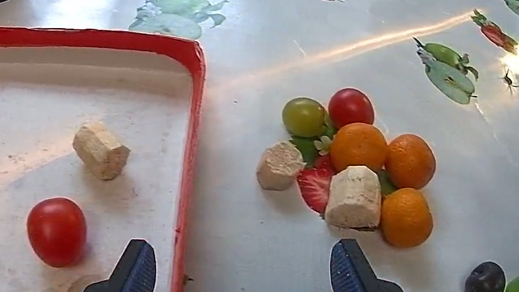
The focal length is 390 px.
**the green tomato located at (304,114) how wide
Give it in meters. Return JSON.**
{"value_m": 0.028}

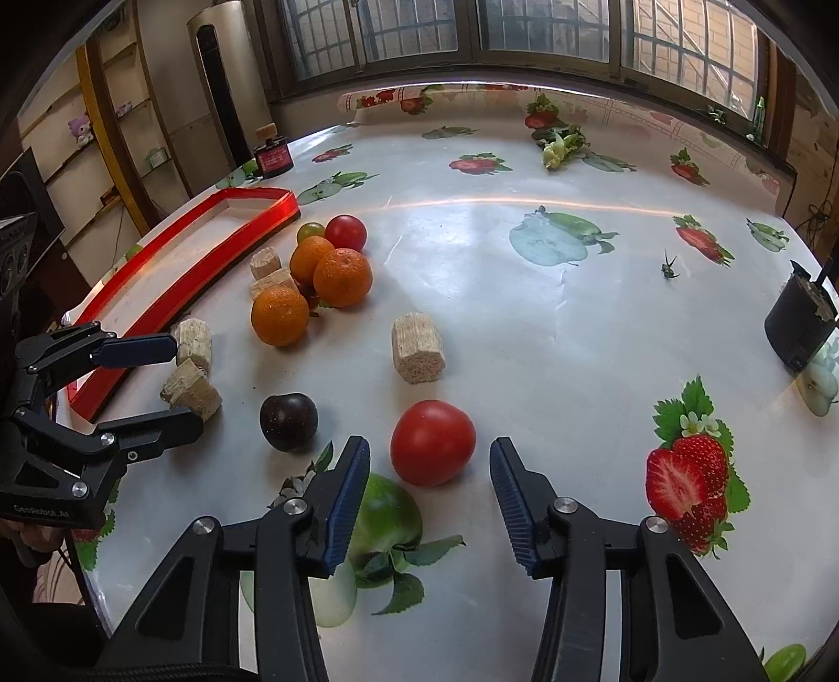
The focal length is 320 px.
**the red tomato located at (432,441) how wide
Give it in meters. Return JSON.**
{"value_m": 0.030}

